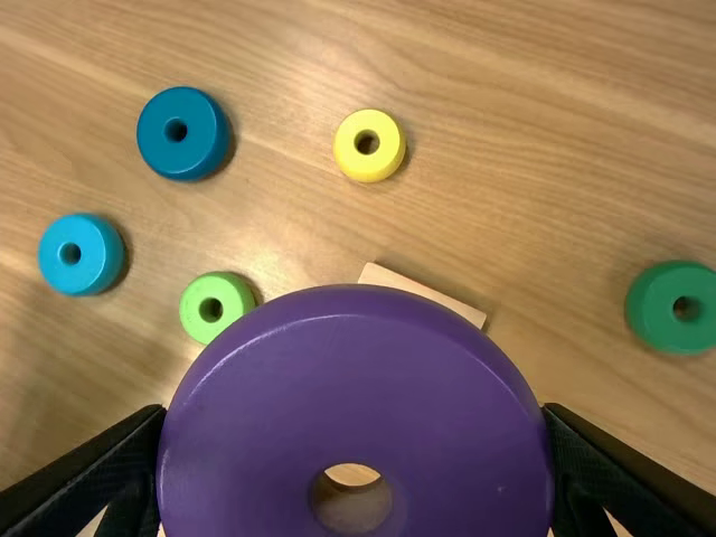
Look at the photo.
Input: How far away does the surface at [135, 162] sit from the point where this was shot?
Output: approx. 33.0 centimeters
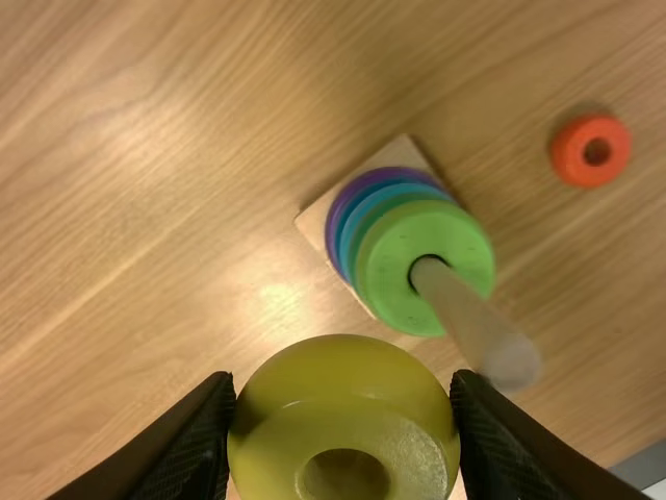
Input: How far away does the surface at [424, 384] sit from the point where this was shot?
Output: approx. 7.9 centimeters
